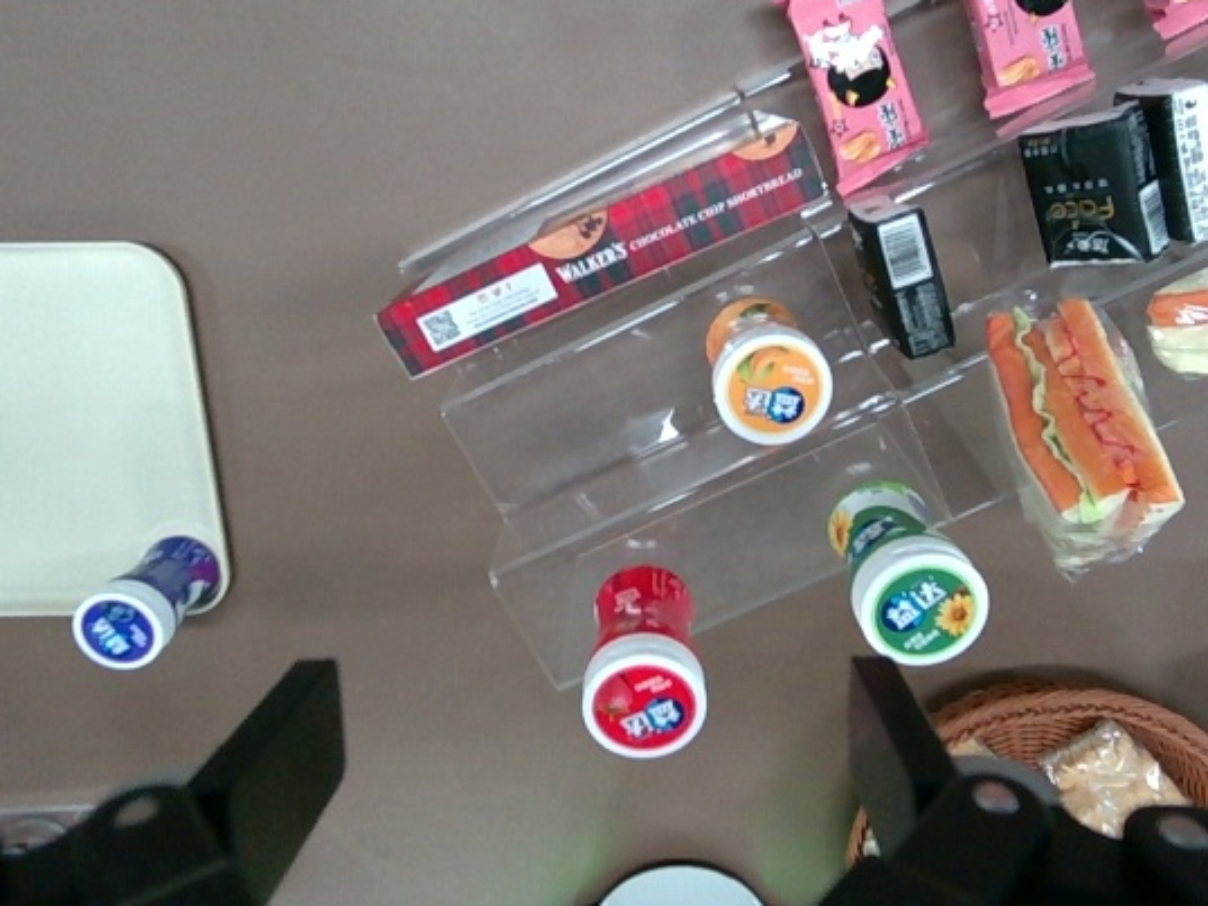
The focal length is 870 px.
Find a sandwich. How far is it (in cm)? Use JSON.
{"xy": [1094, 473], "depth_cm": 33.1}
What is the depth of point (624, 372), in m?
0.555
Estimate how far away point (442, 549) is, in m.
0.614
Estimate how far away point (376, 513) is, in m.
0.605
